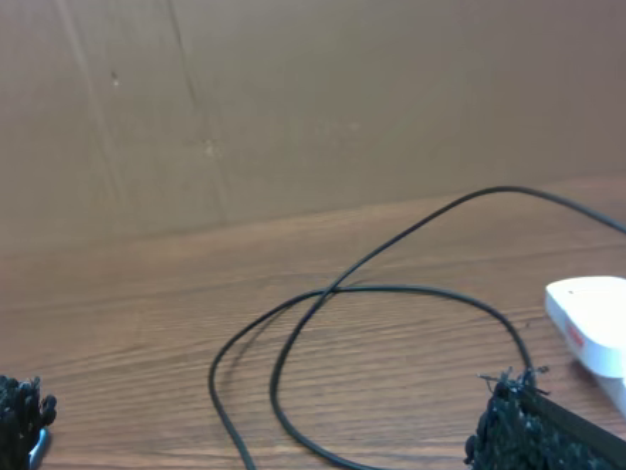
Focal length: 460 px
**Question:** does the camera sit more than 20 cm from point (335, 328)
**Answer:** Yes

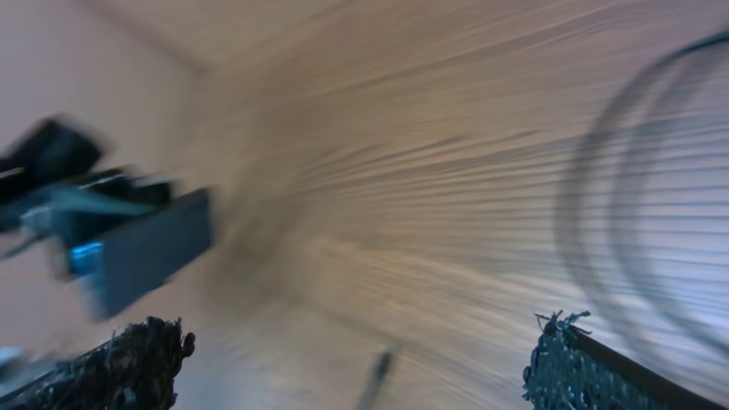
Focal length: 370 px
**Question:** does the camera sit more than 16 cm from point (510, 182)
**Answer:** Yes

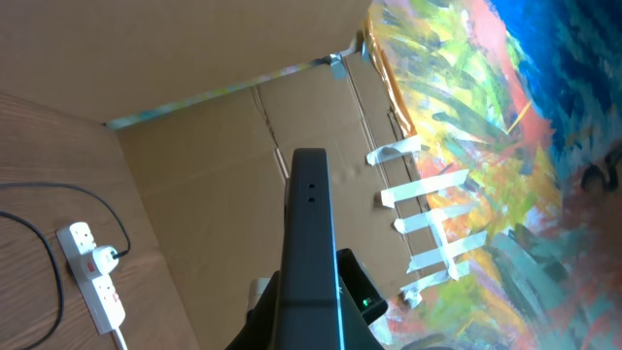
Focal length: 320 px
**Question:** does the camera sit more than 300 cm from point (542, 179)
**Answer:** No

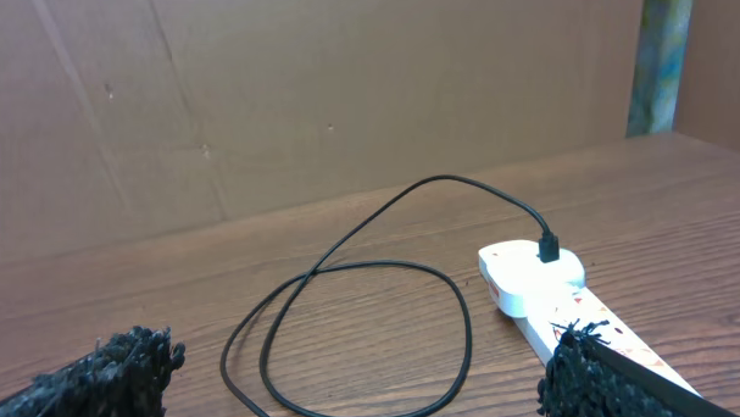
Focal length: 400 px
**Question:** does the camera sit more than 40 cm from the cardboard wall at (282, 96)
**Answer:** Yes

